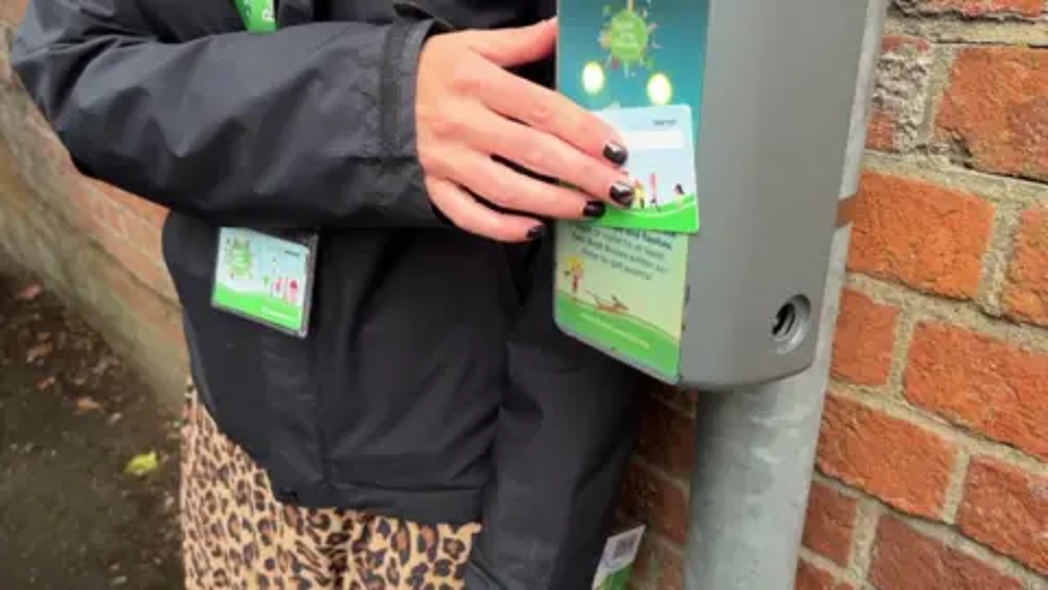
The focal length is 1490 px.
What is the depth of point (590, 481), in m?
1.207
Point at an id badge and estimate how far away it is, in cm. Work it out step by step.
Location: (265, 278)
Endpoints: (219, 243), (308, 311)
Apparent span = √((308 − 219)² + (311 − 243)²) = 112 px
Real span ≈ 9.5 cm
Distance = focal length × real span ÷ apparent span = 1490 × 9.5 ÷ 112 = 126.4 cm
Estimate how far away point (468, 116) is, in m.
0.974
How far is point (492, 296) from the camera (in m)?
1.202
